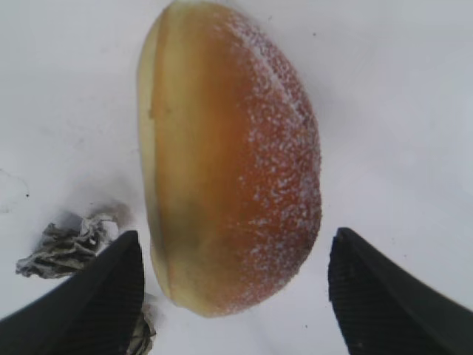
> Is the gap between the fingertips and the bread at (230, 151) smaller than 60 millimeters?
Yes
